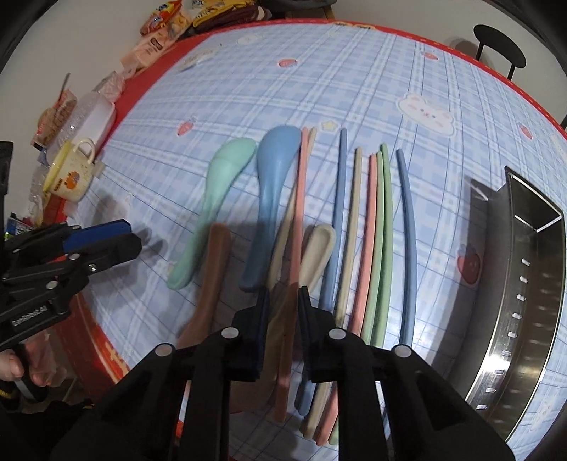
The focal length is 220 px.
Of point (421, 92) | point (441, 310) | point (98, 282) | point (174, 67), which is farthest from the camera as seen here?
point (174, 67)

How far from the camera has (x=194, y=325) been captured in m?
0.144

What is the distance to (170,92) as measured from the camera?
28.3cm

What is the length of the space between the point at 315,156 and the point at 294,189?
1.39 inches

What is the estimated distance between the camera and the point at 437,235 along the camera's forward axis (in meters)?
0.130

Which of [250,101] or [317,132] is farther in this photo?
[250,101]

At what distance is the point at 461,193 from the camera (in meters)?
0.132

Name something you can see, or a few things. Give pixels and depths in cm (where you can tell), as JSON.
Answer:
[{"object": "pink chopstick", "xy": [301, 198], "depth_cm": 16.0}, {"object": "steel tray", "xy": [532, 283]}]

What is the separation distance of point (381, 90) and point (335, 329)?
23.3 cm

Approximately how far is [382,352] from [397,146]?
161 millimetres

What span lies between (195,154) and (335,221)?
0.528ft

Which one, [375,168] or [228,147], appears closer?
[375,168]

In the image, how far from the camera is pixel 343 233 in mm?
148

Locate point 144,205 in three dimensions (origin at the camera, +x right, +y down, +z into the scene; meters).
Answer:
(-0.153, -0.034, 0.207)

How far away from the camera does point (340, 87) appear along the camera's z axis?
191mm

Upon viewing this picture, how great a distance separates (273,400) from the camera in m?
0.123

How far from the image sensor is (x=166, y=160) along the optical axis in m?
0.219

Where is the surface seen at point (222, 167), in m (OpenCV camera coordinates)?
(-0.051, -0.060, 0.178)
